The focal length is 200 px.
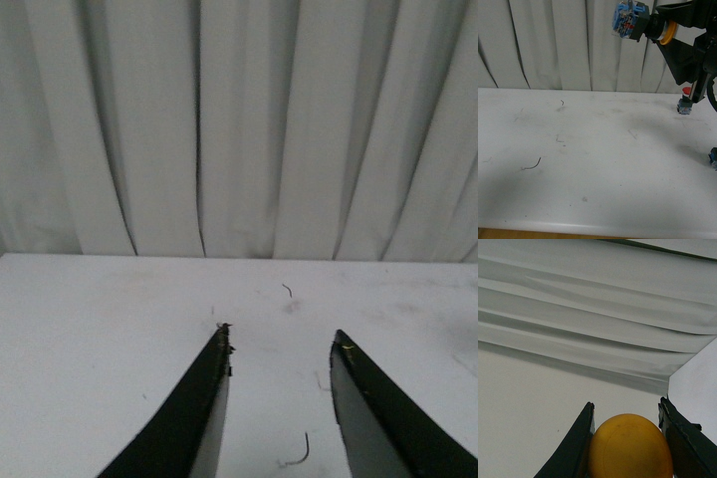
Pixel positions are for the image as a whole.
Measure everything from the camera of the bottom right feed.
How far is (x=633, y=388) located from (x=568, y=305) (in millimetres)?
506

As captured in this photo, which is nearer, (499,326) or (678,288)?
(678,288)

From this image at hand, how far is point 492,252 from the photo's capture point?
41.6 centimetres

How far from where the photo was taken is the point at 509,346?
848 millimetres

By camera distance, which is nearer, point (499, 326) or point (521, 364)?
point (499, 326)

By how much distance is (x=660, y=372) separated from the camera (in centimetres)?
83.2

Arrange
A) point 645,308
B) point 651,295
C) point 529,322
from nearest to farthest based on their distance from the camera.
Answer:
1. point 651,295
2. point 645,308
3. point 529,322

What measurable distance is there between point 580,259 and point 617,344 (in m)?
0.349

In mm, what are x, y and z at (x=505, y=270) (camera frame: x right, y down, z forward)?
(-211, -201, 457)

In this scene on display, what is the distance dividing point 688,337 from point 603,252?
1.192 ft

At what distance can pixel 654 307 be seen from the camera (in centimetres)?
47.8

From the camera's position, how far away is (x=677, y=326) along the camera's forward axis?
1.750 feet

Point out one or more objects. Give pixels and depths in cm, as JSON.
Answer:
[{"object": "round yellow cap", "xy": [629, 448], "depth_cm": 7.6}]

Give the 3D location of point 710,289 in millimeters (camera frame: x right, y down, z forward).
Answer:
(228, -139, 391)

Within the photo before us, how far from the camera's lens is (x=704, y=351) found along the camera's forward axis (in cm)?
61.4

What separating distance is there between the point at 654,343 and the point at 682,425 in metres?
0.578

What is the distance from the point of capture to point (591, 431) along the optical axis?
8.8 cm

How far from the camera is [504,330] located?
727 mm
